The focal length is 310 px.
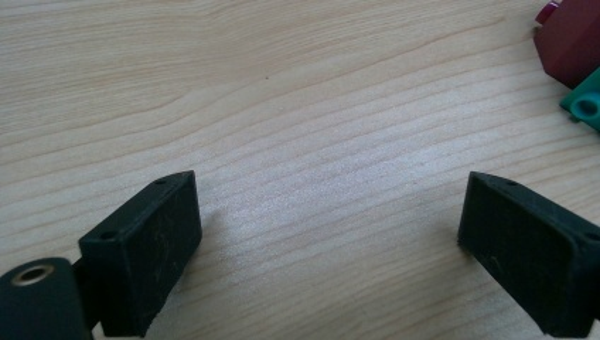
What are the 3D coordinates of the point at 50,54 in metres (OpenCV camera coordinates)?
(-0.114, -0.053, 0.138)

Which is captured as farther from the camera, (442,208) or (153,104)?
(153,104)

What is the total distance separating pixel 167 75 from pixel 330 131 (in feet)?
0.25

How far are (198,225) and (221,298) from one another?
0.075ft

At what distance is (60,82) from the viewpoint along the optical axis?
131mm

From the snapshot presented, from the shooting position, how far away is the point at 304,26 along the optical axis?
0.15 m

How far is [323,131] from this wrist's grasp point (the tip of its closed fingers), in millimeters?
24

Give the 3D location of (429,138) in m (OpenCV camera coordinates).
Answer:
(0.050, -0.012, 0.118)

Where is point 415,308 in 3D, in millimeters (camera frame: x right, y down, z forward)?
(34, 41, 91)

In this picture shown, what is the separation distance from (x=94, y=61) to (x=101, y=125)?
37 millimetres

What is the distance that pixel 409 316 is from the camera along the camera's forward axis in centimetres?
9.0

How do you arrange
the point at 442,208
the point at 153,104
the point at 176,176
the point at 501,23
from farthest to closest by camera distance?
the point at 501,23, the point at 153,104, the point at 442,208, the point at 176,176

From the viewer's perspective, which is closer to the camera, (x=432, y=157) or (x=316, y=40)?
(x=432, y=157)

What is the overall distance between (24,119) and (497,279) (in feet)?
0.56

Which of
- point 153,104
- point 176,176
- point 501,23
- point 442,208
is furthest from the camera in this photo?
point 501,23

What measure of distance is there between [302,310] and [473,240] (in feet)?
0.18

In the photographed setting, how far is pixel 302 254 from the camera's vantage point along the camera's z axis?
0.10m

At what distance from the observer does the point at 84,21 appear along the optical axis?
0.489ft

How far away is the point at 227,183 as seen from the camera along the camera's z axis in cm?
10.9

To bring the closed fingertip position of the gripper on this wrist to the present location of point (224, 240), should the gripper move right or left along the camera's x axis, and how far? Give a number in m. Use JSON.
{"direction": "left", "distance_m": 0.034}

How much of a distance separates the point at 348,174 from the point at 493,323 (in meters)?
0.06

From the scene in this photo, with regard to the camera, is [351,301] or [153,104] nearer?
[351,301]

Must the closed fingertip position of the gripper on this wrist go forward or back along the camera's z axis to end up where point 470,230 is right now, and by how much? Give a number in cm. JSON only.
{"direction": "back", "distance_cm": 2.5}

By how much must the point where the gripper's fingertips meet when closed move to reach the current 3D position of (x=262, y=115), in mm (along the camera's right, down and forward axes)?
(-25, -29, 10)

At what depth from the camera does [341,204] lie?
0.347ft

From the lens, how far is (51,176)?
11.0 cm

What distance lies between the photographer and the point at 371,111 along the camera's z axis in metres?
0.12
